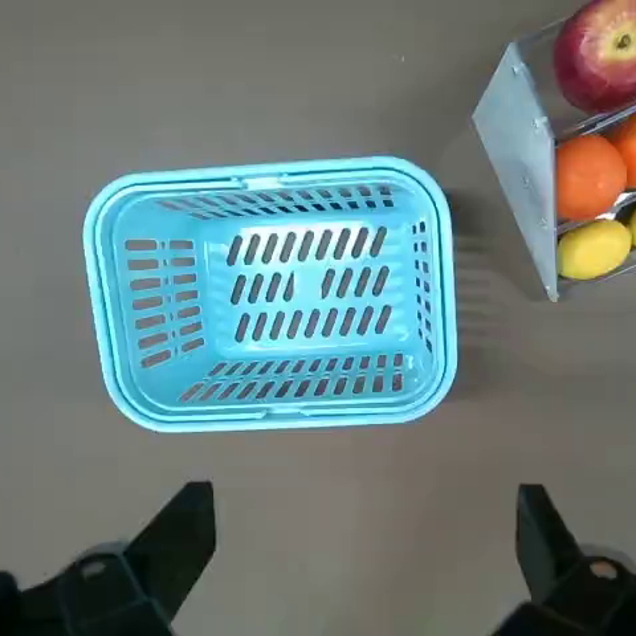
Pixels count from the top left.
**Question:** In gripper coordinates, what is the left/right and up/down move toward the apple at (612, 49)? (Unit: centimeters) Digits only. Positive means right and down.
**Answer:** 15, -21

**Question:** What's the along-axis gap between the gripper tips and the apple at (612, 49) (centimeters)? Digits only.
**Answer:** 22

